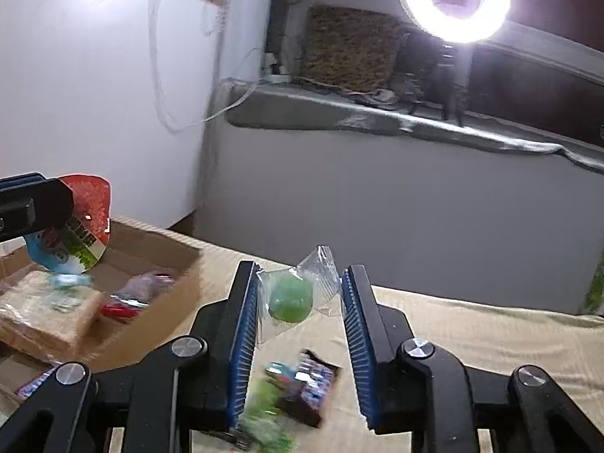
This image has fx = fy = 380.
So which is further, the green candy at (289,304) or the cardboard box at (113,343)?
cardboard box

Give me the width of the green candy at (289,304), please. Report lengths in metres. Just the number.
0.013

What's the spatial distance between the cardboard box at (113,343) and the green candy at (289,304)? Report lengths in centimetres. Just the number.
19.9

